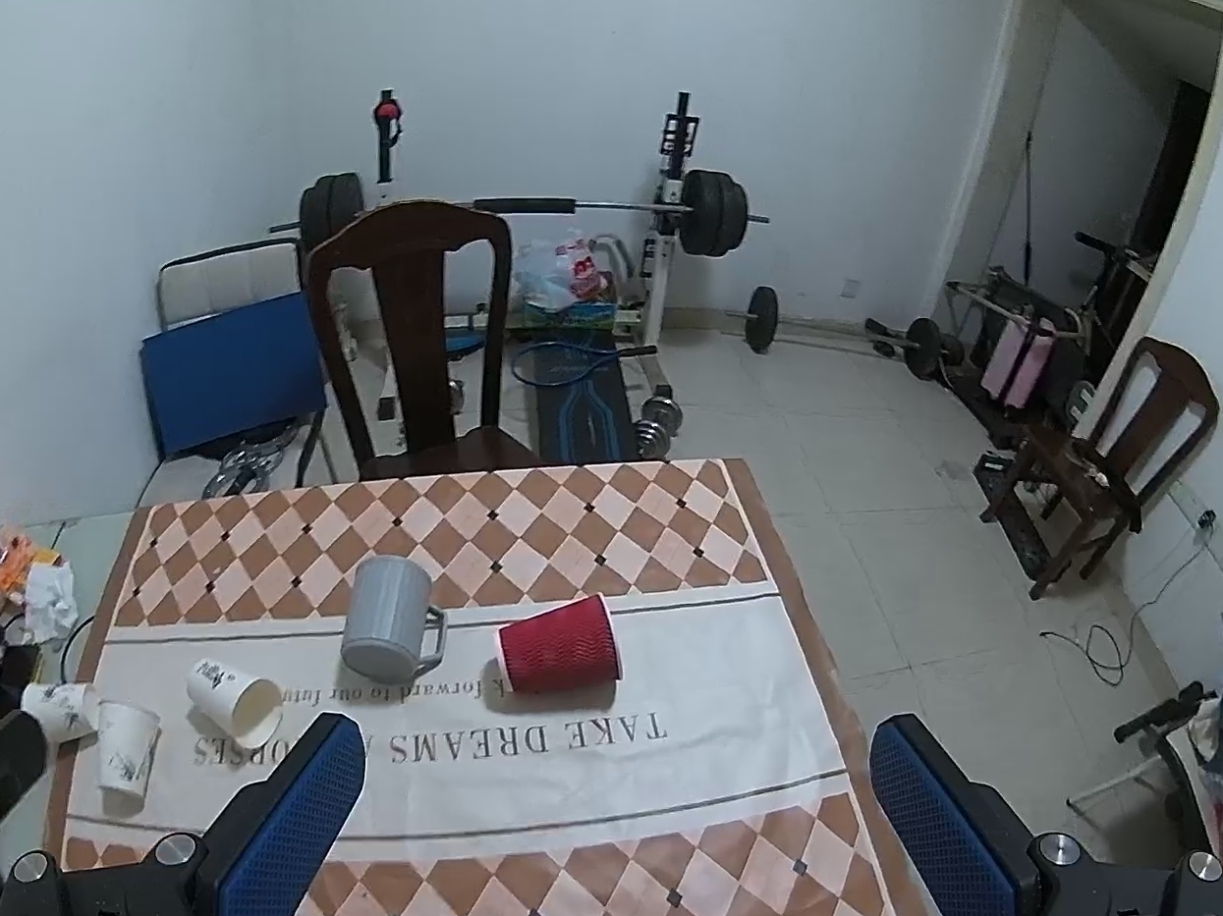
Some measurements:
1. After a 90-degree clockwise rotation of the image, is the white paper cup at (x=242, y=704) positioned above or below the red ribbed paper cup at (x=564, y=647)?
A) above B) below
A)
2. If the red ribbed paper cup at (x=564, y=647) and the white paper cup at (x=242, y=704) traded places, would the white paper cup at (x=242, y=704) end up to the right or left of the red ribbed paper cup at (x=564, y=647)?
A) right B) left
A)
